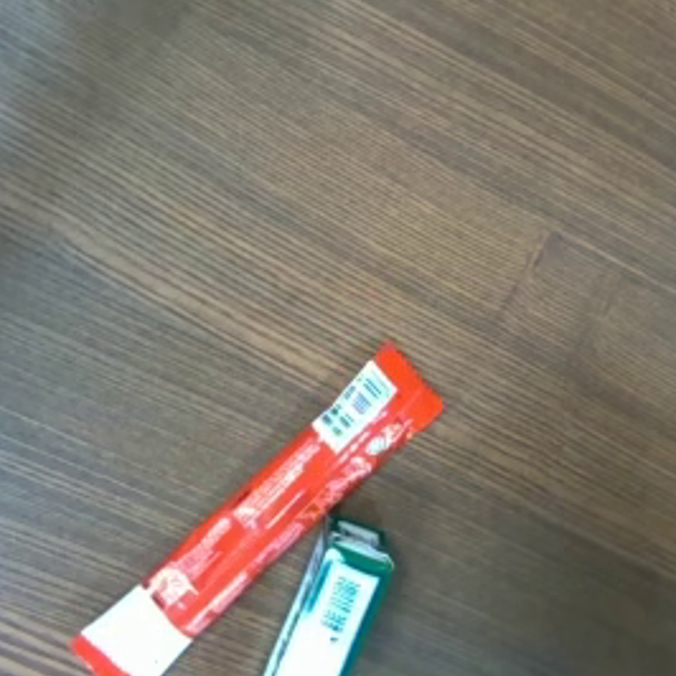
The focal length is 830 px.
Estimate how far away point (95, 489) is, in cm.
29.8
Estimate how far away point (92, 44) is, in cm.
29.7
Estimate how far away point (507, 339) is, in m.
0.332
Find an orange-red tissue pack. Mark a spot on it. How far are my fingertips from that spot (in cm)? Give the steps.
Where the fingertips would meet: pixel (394, 533), depth ≈ 9.5 cm
Orange-red tissue pack: pixel (133, 641), depth ≈ 29.7 cm
Ahead = object depth − fingertip depth = 29.7 − 9.5 = 20.2 cm
Right of the fingertips ≈ -9.7 cm
Down from the fingertips ≈ 11.1 cm
Distance = √(ahead² + right² + down²) = √(20.2² + (-9.7)² + 11.1²) = 25.0 cm
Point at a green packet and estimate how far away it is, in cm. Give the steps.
Pixel: (346, 573)
Opposite edges: (293, 603), (366, 632)
Size in the image = √((366 − 293)² + (632 − 603)²) = 79 px
Real size ≈ 2.7 cm
Distance from the camera = focal length × real size / size in the image = 830 × 2.7 / 79 = 28.4 cm
